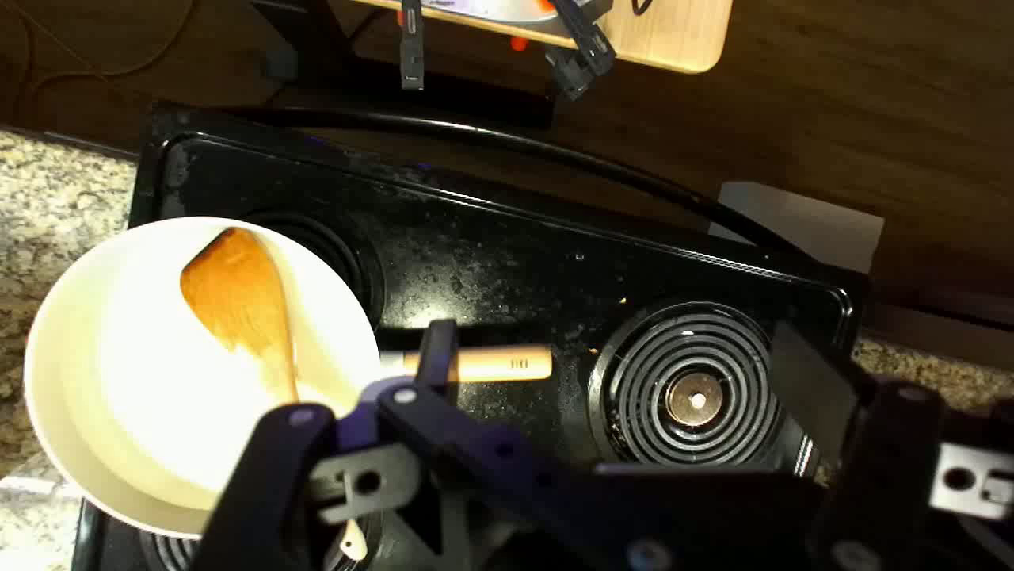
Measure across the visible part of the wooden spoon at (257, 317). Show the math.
True size: about 7.1 cm
Endpoints: (224, 345), (283, 296)
Size in pixels = sqrt((283 - 224)^2 + (345 - 296)^2) = 77 px
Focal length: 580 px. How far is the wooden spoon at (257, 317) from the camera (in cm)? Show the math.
Depth = focal length * true size / size in pixels = 580 * 7.1 / 77 = 53.5 cm
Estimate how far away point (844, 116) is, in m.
1.635
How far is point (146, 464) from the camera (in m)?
0.546
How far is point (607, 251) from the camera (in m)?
0.608
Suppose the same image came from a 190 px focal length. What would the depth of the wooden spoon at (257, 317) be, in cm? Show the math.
Depth = focal length * true size / size in pixels = 190 * 7.1 / 77 = 17.5 cm
